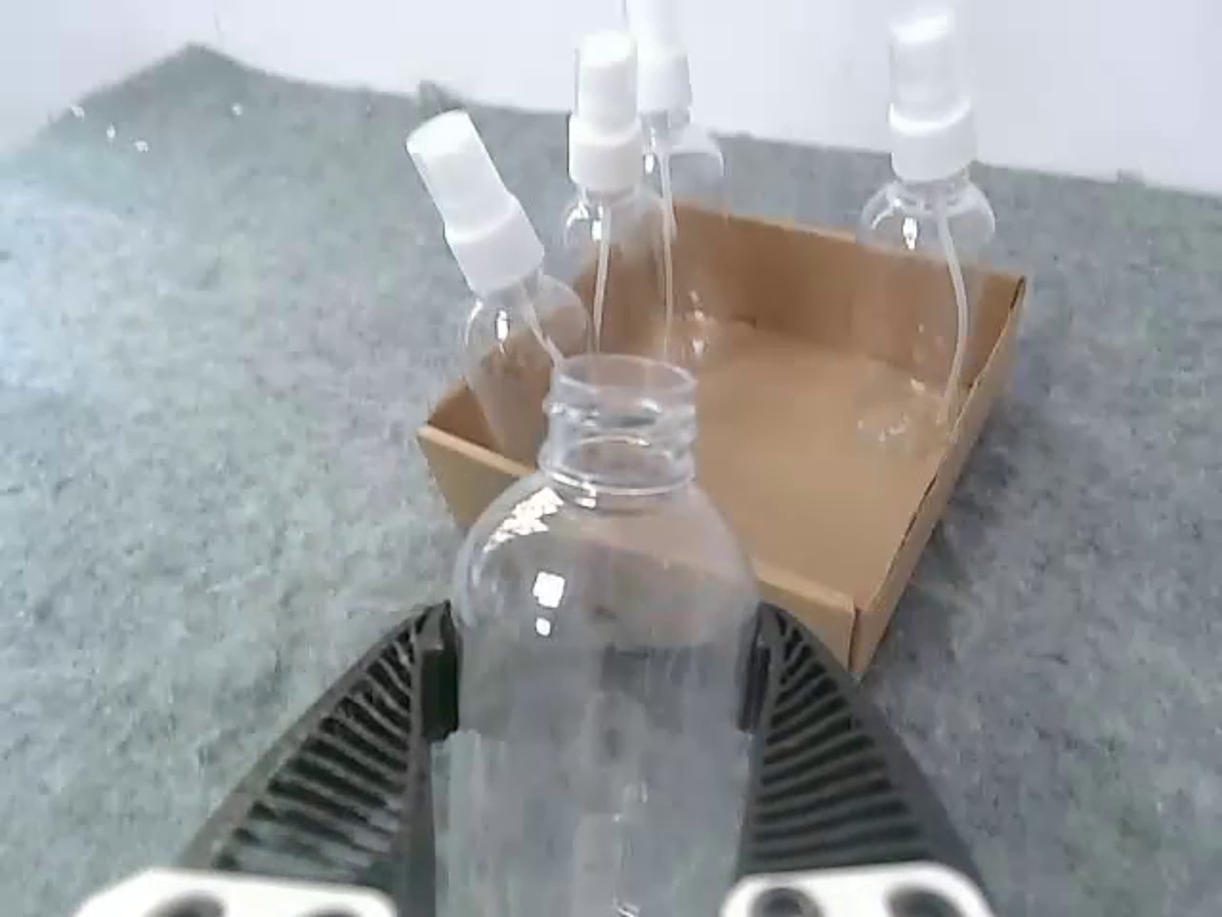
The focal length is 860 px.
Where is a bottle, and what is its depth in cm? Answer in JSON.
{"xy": [604, 583], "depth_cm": 11.6}
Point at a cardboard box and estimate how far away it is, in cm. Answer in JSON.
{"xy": [833, 514], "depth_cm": 30.8}
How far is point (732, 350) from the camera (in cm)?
37.2
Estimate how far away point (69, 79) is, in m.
0.755
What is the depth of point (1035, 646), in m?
0.267
